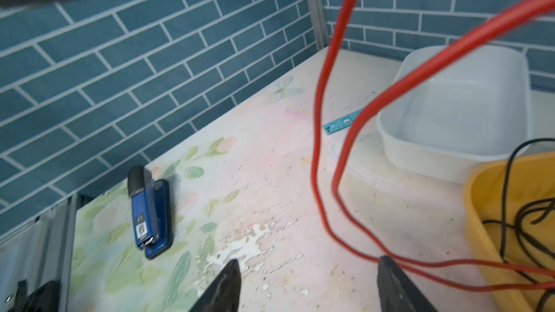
- the yellow bin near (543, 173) side-to-side offset relative to the gripper (metres): right by 0.241
- the yellow bin forward distance from tips along the approach axis (metres): 0.124
- fingertips → the white tub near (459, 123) (metres): 0.362
